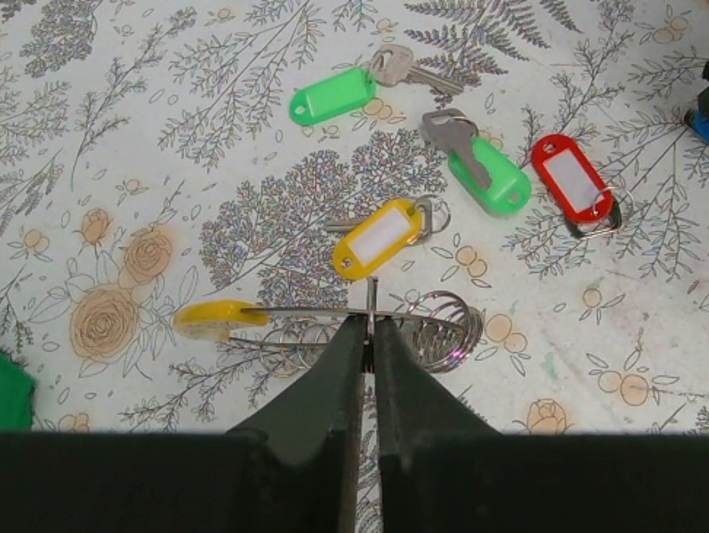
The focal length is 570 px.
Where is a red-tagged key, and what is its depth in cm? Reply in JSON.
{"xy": [568, 173], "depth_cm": 26.3}
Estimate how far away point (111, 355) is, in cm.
28.1
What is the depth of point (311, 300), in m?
0.271
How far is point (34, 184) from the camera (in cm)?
32.2
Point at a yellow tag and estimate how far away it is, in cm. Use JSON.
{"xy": [396, 224], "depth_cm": 26.9}
